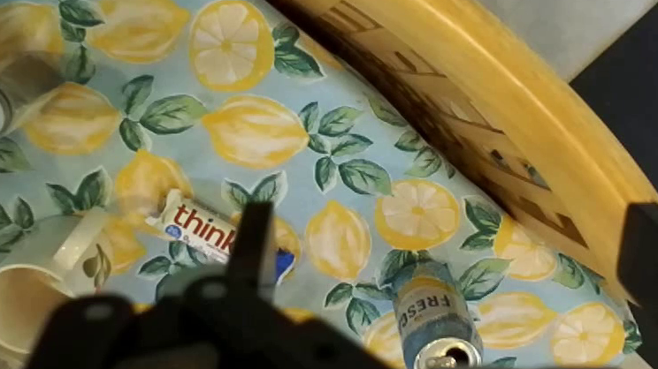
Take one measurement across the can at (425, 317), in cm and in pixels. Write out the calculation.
Real size ≈ 6.1 cm
Edge pixels: (397, 323), (468, 309)
Size in pixels = √((468 - 397)² + (323 - 309)²) = 72 px
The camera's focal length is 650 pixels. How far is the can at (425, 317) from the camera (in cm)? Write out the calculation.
Distance = focal length · real size / size in pixels = 650 · 6.1 / 72 = 55.1 cm
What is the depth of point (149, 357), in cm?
11.0
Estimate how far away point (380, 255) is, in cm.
62.2
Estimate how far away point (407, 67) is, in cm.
54.2
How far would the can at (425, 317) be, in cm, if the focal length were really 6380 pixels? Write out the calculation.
Distance = focal length · real size / size in pixels = 6380 · 6.1 / 72 = 540.5 cm
